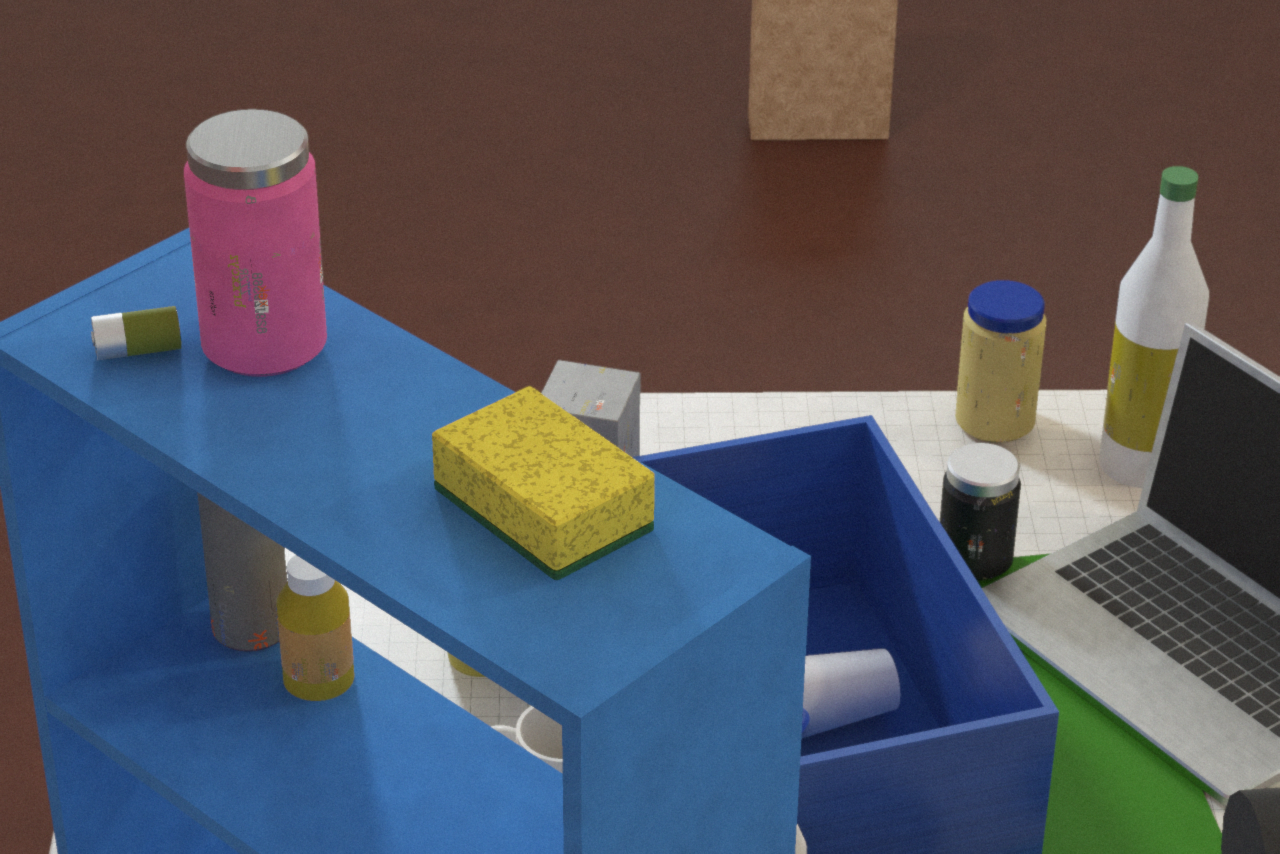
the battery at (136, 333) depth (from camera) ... 5.6 feet.
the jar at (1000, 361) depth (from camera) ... 8.4 feet.
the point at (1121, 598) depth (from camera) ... 7.9 feet.
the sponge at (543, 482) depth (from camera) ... 5.1 feet.
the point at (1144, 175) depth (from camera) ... 14.6 feet.
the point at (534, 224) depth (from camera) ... 14.2 feet.
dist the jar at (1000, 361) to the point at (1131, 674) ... 1.1 feet.
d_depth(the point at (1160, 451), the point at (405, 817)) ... 2.2 feet.
